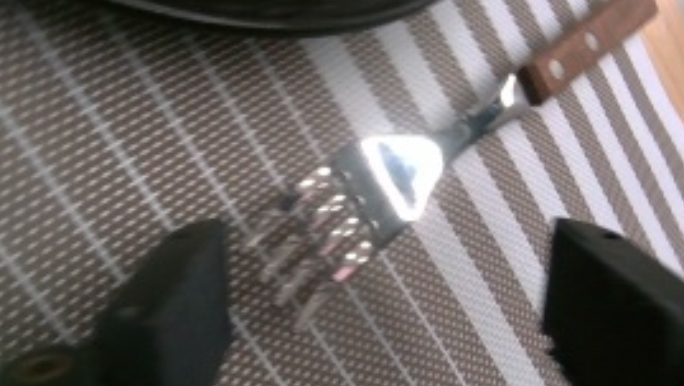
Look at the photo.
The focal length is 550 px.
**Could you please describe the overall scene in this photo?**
A metal fork with a brown riveted handle lies on a striped, woven-looking mat in brown and white. Part of a dark, curved object shows at the top edge, and blurry dark gripper fingers appear at the lower left and right. A bit of a tan surface is visible at the upper right.

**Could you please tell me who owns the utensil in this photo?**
I'm sorry, but I can't tell who owns it from the photo.

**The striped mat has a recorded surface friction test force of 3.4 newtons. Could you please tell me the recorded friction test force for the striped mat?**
3.4 newtons.

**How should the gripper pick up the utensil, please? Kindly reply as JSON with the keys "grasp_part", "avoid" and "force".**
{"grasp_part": "brown handle", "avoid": "pointed tines", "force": "gentle but firm"}

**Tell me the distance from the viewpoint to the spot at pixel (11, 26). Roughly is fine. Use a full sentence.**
In camera coordinates, the spot at pixel (11, 26) has a depth of 9 cm.

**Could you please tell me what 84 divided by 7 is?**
84 divided by 7 is 12.

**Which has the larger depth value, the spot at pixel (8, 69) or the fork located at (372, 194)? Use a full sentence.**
Of the spot at pixel (8, 69) and the fork located at (372, 194), the one with the larger depth is the fork located at (372, 194).

